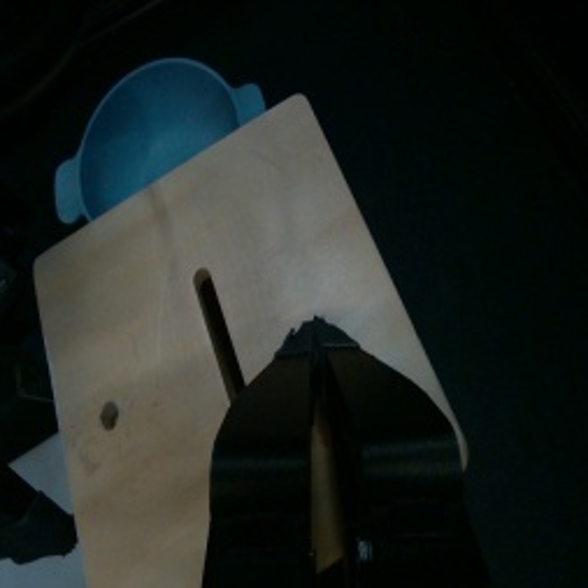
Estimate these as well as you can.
Input: Who's farther from the camera here, the surface at column 154, row 224 or the surface at column 189, row 433? Answer in a sentence.
Output: That would be the surface at column 154, row 224.
Input: Out of the surface at column 417, row 468 and the surface at column 291, row 252, which is closer in? Answer in a sentence.
Output: The surface at column 417, row 468 is nearer the lens.
Input: The surface at column 201, row 531 vs the surface at column 245, row 173, which is nearer the lens? Tell me briefly.
Output: Looks like the surface at column 201, row 531.
Input: How far off is the surface at column 173, row 189 from whoever took this picture? Tell me briefly.
Output: About 17.0 centimeters.
